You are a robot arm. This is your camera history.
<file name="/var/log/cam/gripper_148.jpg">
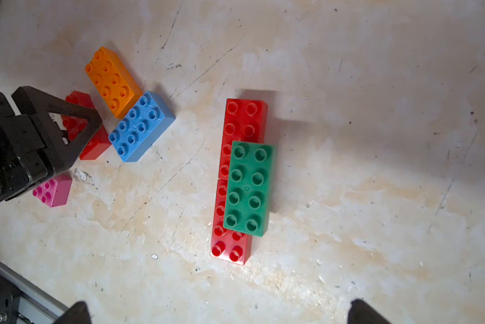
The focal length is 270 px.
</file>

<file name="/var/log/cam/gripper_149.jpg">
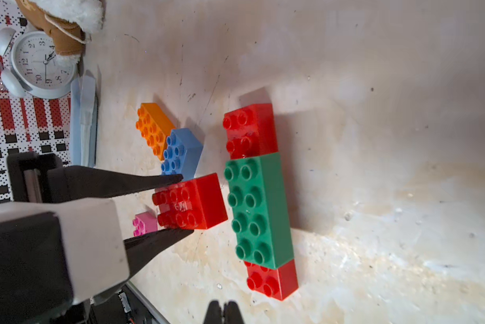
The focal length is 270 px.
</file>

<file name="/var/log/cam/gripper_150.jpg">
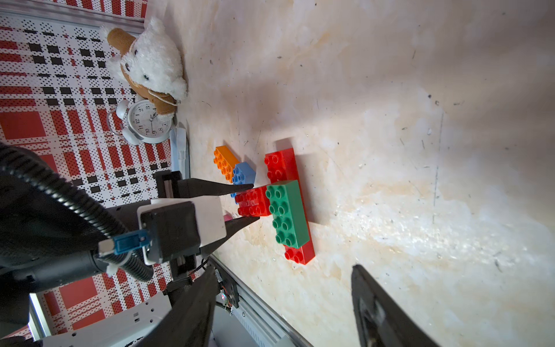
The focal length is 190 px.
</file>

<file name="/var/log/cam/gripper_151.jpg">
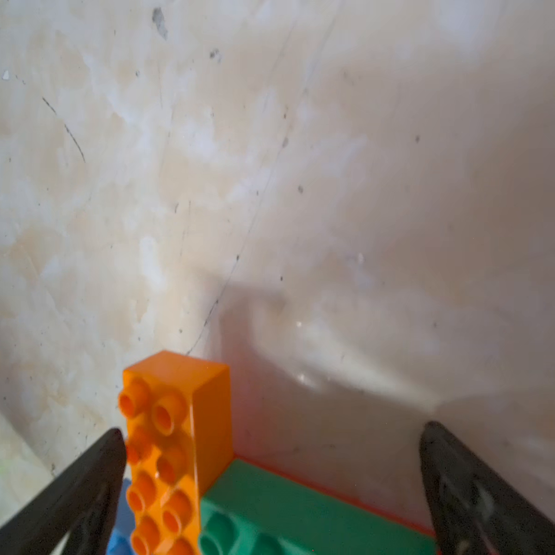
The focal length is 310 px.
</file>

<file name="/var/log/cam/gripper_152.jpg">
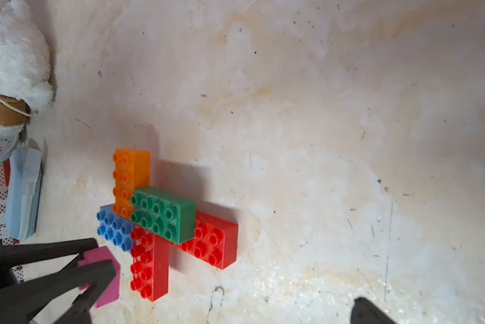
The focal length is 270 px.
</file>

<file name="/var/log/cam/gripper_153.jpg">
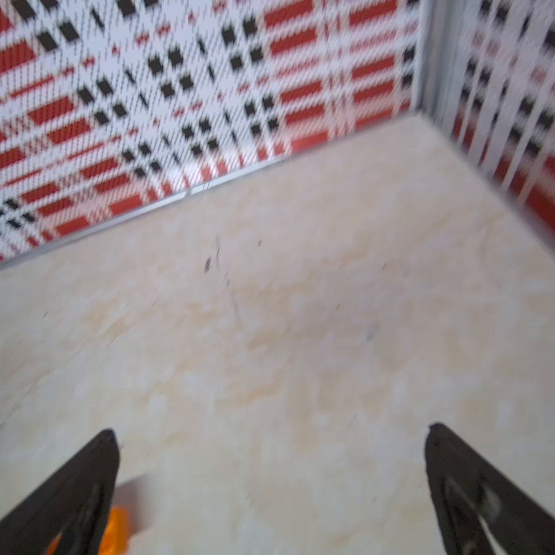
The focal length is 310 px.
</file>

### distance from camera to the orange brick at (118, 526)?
28.1 centimetres

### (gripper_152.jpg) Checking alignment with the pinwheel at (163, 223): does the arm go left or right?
left

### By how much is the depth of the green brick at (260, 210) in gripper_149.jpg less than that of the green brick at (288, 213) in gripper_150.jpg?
4.5 centimetres

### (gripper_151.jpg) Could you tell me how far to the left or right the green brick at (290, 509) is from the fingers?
right: 0.7 centimetres

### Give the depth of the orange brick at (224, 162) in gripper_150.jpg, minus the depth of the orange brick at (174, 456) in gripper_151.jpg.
23.9 centimetres

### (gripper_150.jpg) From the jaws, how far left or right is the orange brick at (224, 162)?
left: 9.6 centimetres

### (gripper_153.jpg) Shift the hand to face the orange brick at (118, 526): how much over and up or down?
left: 13.4 centimetres; down: 22.8 centimetres

